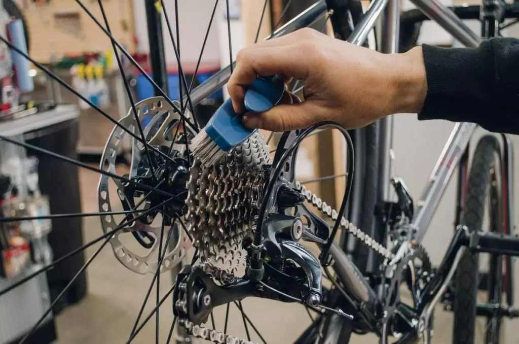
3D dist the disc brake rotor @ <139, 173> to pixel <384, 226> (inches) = 15.0
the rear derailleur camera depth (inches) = 27.2
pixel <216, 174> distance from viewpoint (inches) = 26.0
